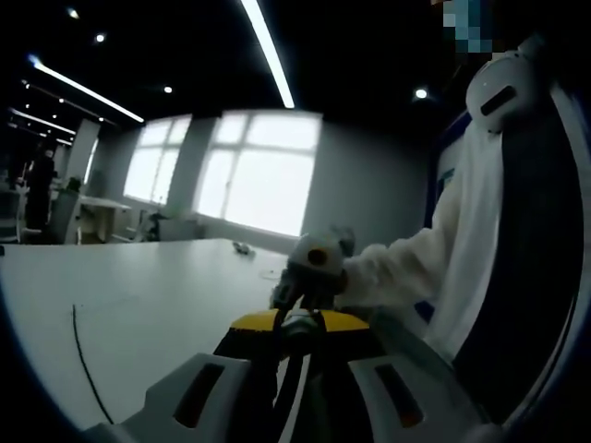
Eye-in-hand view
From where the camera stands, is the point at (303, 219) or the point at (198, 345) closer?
point at (198, 345)
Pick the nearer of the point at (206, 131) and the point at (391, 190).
point at (391, 190)
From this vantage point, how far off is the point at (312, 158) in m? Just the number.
2.43
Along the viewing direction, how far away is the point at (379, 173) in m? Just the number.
2.27
